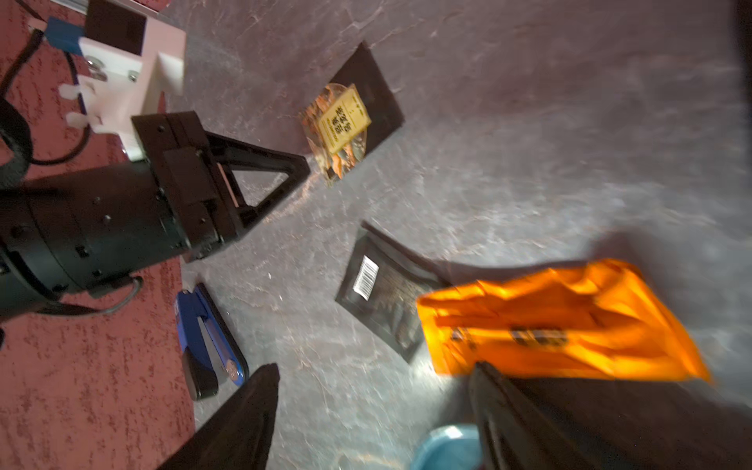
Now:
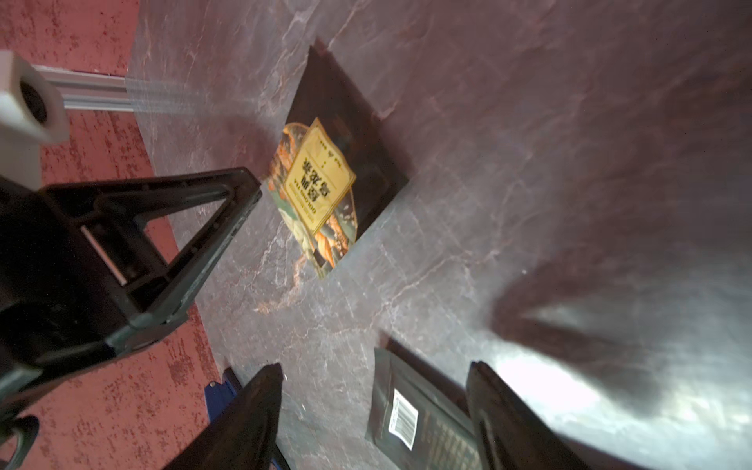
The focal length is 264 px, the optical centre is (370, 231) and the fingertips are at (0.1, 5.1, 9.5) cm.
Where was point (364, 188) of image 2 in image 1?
[374, 128]
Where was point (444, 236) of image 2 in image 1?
[414, 159]
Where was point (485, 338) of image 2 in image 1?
[425, 215]
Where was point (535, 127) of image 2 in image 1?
[463, 109]
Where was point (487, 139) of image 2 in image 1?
[442, 111]
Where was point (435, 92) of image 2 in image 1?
[423, 85]
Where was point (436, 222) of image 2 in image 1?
[411, 151]
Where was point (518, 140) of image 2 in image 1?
[456, 114]
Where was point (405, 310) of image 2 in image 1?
[382, 205]
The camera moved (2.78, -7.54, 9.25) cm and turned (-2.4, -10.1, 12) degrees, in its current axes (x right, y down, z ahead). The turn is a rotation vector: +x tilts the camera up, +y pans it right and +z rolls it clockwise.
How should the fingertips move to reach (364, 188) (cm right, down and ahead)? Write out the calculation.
In image 1: (374, 128)
Lens distortion: small, but non-square pixels can throw off triangulation
Estimated depth ≈ 13.0 cm
Right of the camera ≈ -0.3 cm
Down from the camera ≈ -1.9 cm
Offset = (right, down, depth) - fingertips = (-0.3, -1.9, 13.0) - (0.1, 5.1, 9.5) = (-0.4, -7.0, 3.5) cm
Between the fingers? no
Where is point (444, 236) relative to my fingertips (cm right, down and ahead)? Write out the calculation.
In image 1: (414, 159)
Lens distortion: small, but non-square pixels can throw off triangulation
Estimated depth ≈ 11.2 cm
Right of the camera = (x - centre x) · depth / focal length = (444 - 370) · 11.2 / 264 = 3.1 cm
Down from the camera = (y - centre y) · depth / focal length = (236 - 231) · 11.2 / 264 = 0.2 cm
Offset = (right, down, depth) - fingertips = (3.1, 0.2, 11.2) - (0.1, 5.1, 9.5) = (3.0, -4.9, 1.7) cm
Between the fingers? no
